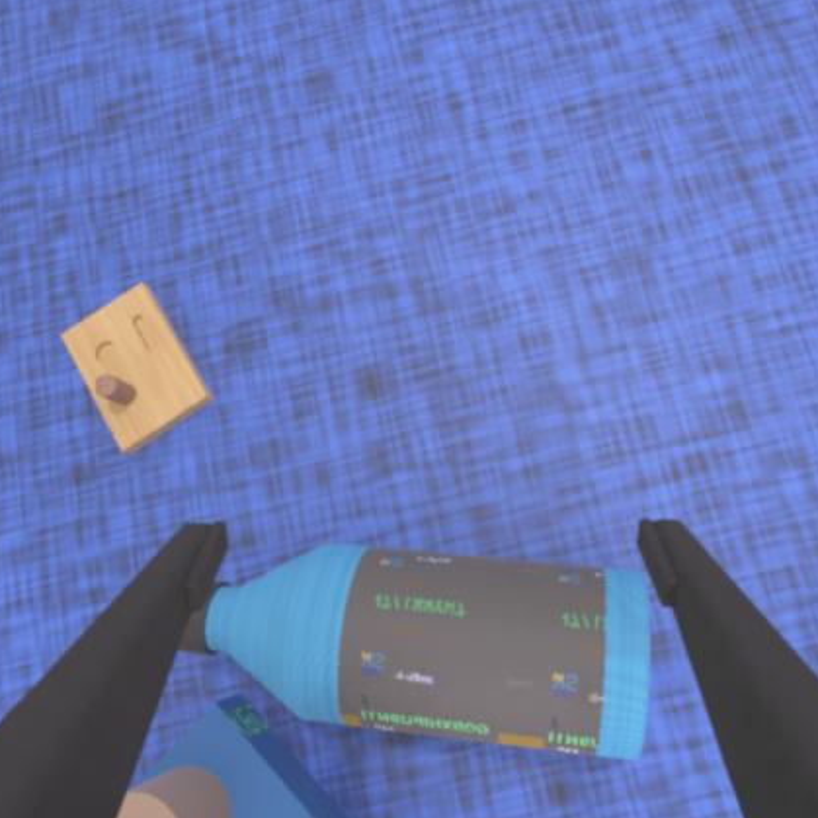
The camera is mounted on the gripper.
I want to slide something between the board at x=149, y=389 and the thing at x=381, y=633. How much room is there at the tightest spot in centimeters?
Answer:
8.5 cm.
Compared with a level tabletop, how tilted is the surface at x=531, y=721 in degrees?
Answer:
40 deg.
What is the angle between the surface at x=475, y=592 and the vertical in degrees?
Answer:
53 deg.
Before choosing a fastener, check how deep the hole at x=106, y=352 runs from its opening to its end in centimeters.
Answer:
0.3 cm.
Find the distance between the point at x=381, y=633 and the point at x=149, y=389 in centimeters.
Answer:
18.4 cm.
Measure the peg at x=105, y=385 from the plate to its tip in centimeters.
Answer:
1.8 cm.
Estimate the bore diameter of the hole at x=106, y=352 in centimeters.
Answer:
1.2 cm.
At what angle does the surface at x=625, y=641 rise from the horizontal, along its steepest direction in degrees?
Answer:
15 deg.
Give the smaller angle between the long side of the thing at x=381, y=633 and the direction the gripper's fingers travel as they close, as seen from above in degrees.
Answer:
6 deg.
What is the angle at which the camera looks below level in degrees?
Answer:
73 deg.
